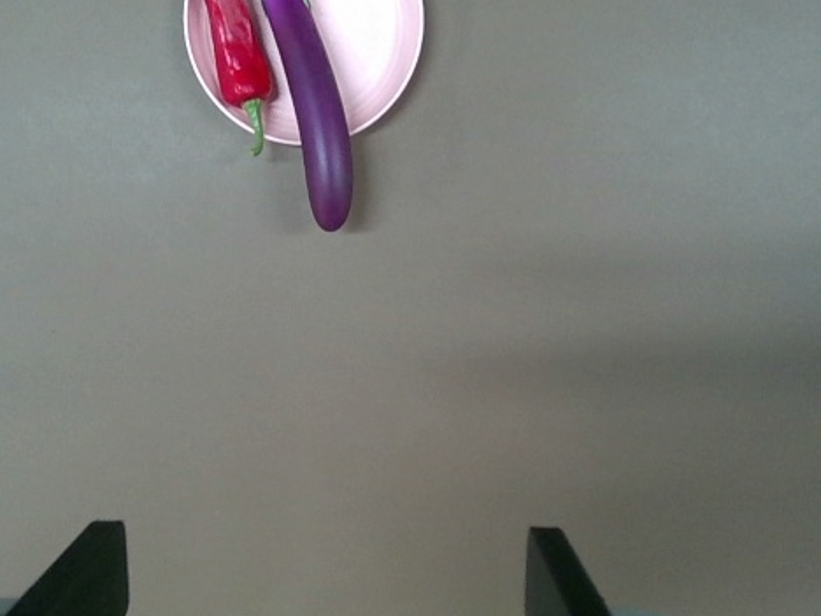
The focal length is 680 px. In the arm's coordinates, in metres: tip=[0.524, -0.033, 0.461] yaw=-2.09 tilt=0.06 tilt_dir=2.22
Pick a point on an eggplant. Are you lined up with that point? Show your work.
Eggplant: pixel (320, 113)
Where the gripper would land: (372, 304)
Gap right in the picture ≈ -0.036 m
Gap up in the picture ≈ 0.160 m
Picture right, in the arm's axes = (cos(yaw), sin(yaw)) = (cos(-2.09), sin(-2.09)) = (-0.496, -0.868)
Picture up, in the arm's axes = (-sin(yaw), cos(yaw)) = (0.868, -0.496)
Move = gap right × picture right + gap up × picture up = -0.036 × (-0.496, -0.868) + 0.160 × (0.868, -0.496) = (0.157, -0.048) m
New position = tip + move = (0.524, -0.033) + (0.157, -0.048) = (0.681, -0.081) m
Length of the move = √(0.157² + (-0.048)²) = 0.164 m
Lined up (within 0.02 m)? 0.164 ≥ 0.02, so no
